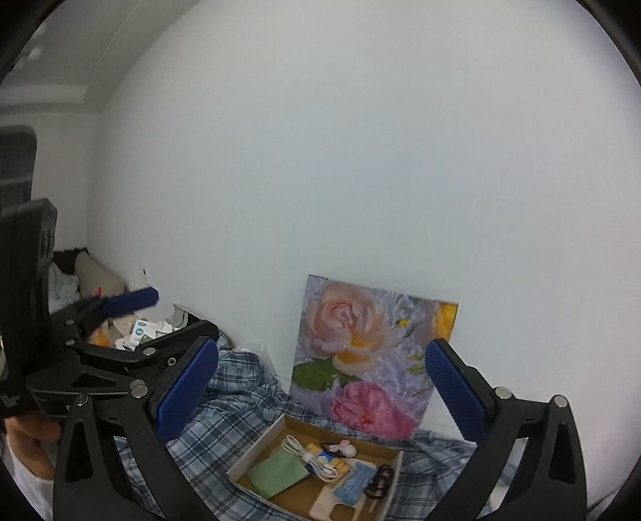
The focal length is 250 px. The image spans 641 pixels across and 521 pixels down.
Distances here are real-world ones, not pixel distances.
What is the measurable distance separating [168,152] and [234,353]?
0.75m

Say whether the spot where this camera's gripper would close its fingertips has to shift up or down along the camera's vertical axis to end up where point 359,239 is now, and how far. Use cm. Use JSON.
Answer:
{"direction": "up", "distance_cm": 8.6}

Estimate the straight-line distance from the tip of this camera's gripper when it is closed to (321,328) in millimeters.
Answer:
355

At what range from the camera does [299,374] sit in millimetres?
496

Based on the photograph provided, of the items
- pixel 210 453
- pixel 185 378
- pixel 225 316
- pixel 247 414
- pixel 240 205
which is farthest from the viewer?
pixel 225 316

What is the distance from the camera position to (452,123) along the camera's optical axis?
330 millimetres

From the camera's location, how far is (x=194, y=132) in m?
0.64

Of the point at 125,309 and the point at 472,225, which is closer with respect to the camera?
the point at 125,309

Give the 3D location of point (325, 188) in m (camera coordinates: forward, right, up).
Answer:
(0.462, 0.011, 0.153)

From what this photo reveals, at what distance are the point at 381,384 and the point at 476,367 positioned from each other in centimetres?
18.9

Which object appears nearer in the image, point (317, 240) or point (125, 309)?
point (125, 309)

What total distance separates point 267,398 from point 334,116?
0.60 meters

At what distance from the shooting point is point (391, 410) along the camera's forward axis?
0.39m

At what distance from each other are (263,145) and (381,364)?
1.745ft

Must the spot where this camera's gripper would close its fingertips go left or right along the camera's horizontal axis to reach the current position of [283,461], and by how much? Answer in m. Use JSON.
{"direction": "left", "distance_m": 0.060}

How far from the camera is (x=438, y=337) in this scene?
0.36 meters

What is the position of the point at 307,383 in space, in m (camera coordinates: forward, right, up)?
(0.485, -0.028, -0.248)

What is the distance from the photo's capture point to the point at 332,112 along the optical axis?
0.43 metres

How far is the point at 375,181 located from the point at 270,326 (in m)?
0.40

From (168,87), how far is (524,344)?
144.2 centimetres

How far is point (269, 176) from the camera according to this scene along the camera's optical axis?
1.709ft

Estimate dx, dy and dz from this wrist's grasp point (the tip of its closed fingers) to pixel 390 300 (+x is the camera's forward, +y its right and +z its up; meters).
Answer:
(0.278, 0.120, -0.021)

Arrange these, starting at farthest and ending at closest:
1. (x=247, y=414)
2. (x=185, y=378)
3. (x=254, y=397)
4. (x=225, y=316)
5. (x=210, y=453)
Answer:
1. (x=225, y=316)
2. (x=254, y=397)
3. (x=247, y=414)
4. (x=210, y=453)
5. (x=185, y=378)

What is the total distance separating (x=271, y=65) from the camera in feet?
1.55

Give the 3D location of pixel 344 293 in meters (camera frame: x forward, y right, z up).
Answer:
(0.453, 0.045, -0.049)

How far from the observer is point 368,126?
40.2 centimetres

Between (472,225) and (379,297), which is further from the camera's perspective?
(379,297)
